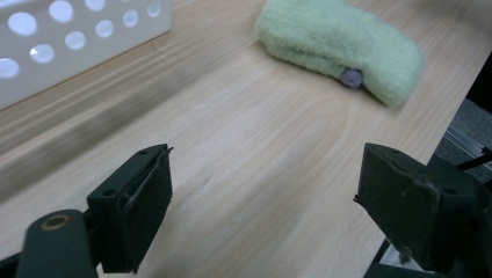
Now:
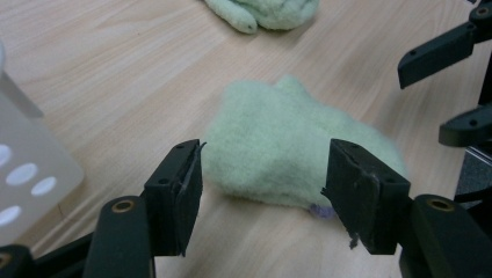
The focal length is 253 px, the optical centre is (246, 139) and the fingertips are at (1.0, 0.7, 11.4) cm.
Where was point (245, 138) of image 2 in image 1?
[298, 7]
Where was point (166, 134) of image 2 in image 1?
[229, 19]
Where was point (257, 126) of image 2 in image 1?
[306, 2]
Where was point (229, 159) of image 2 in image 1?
[284, 19]
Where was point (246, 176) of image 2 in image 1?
[297, 32]
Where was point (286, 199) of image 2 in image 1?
[323, 62]
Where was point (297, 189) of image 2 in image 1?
[335, 50]
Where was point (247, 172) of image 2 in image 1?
[298, 29]
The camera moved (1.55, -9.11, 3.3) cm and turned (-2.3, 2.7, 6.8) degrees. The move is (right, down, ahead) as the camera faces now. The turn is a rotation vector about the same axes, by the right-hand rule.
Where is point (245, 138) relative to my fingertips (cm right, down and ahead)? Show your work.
Match in image 1: (298, 7)
Lens distortion: small
Without the rotation = (298, 7) rotated by (2.3, -2.7, -6.8) degrees = (270, -10)
Shift in y = -10 - 138 = -148 px
Pixels from centre = -10 - 139 = -149 px
Depth = (focal length × move down - pixels from centre × move ahead) / shift = (253 × (-9.11) - (-149) × 3.3) / (-148) = (-2304.83 - (-491.7)) / (-148) = -1813.13 / (-148) = 12.3 cm
Right of the camera = (x - centre x) × depth / focal length = (245 - 246) × 12.3 / 253 = 0.0 cm
Down from the camera = (y - centre y) × depth / focal length = (138 - 139) × 12.3 / 253 = 0.0 cm
Offset = (right, down, depth) - fingertips = (0.0, 0.0, 12.3) - (1.0, 0.7, 11.4) = (-1.0, -0.7, 0.9) cm
Between the fingers? maybe
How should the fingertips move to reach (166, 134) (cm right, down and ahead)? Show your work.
Match in image 1: (229, 19)
Lens distortion: small
Without the rotation = (229, 19) rotated by (2.3, -2.7, -6.8) degrees = (201, 9)
Shift in y = 9 - 134 = -125 px
Pixels from centre = 9 - 139 = -130 px
Depth = (focal length × move down - pixels from centre × move ahead) / shift = (253 × (-9.11) - (-130) × 3.3) / (-125) = (-2304.83 - (-429)) / (-125) = -1875.83 / (-125) = 15.0 cm
Right of the camera = (x - centre x) × depth / focal length = (166 - 246) × 15.0 / 253 = -4.7 cm
Down from the camera = (y - centre y) × depth / focal length = (134 - 139) × 15.0 / 253 = -0.3 cm
Offset = (right, down, depth) - fingertips = (-4.7, -0.3, 15.0) - (1.0, 0.7, 11.4) = (-5.7, -1.0, 3.6) cm
Between the fingers? no
